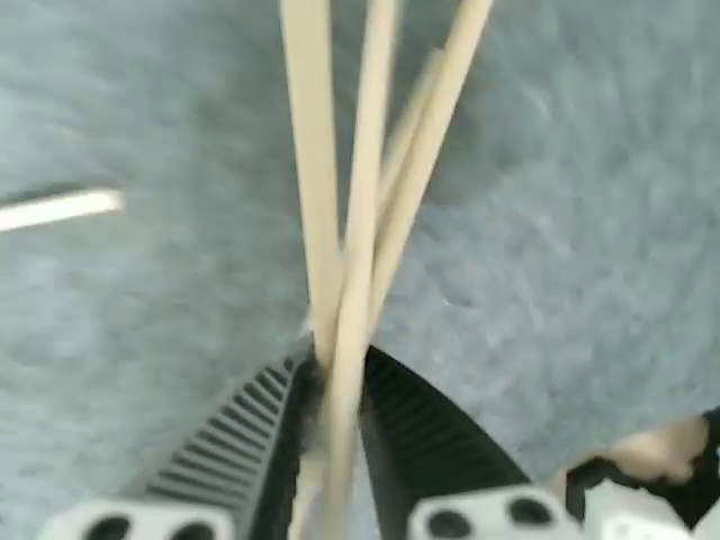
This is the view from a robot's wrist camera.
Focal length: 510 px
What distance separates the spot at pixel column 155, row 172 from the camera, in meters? 0.145 meters
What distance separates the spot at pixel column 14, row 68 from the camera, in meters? 0.135 meters
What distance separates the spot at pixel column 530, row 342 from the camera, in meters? 0.166 meters
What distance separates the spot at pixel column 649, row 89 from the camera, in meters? 0.137 meters
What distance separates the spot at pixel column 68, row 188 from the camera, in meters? 0.147 meters
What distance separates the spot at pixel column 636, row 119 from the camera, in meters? 0.140 meters
